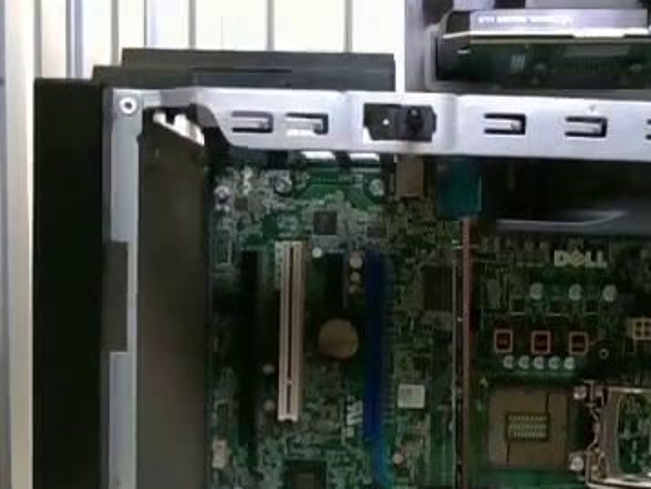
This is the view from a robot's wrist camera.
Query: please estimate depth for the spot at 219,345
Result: That's 36.3 centimetres.
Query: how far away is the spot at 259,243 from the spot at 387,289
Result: I'd say 6.7 centimetres.
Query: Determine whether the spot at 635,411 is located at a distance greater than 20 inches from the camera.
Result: no
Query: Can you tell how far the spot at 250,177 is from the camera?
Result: It's about 36.2 centimetres away.
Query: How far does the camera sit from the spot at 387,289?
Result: The spot at 387,289 sits about 35.4 centimetres away.
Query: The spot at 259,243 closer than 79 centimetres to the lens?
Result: yes
